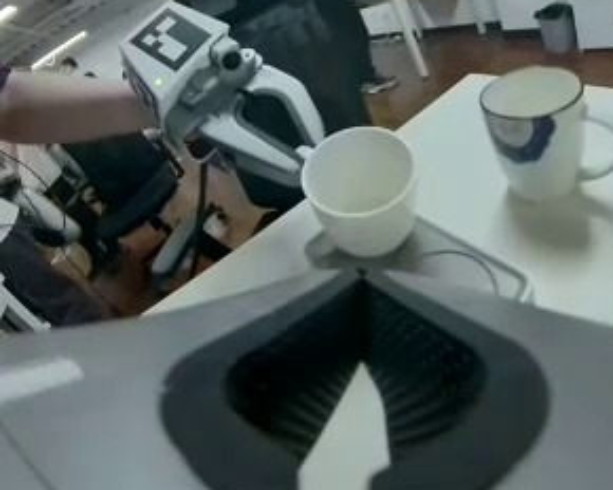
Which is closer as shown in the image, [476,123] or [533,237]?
[533,237]

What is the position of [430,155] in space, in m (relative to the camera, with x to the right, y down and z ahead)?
(0.142, -0.098, 0.343)

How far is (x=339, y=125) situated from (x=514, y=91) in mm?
609

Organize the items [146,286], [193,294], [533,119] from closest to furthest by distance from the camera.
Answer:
1. [533,119]
2. [193,294]
3. [146,286]

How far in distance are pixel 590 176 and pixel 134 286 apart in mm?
2451

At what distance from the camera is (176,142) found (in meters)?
0.27

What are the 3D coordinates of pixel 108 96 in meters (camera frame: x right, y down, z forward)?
(-0.216, -0.138, 0.297)

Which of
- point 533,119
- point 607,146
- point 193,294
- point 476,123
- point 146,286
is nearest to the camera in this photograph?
point 533,119

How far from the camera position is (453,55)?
85.55 inches

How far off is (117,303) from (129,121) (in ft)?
7.17

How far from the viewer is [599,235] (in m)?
0.18

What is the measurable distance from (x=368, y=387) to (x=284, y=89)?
0.24m

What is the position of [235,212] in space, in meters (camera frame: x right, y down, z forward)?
(-0.481, -0.207, 2.228)

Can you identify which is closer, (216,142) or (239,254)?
(216,142)

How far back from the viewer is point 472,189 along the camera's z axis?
27.6 cm

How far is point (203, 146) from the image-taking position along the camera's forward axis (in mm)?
282

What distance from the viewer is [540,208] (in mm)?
222

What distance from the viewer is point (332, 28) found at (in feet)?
2.10

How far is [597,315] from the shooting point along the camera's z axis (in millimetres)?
155

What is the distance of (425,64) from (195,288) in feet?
8.93

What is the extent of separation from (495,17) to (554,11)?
2.533 feet

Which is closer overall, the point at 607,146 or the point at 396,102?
the point at 607,146

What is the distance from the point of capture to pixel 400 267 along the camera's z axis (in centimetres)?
24.4
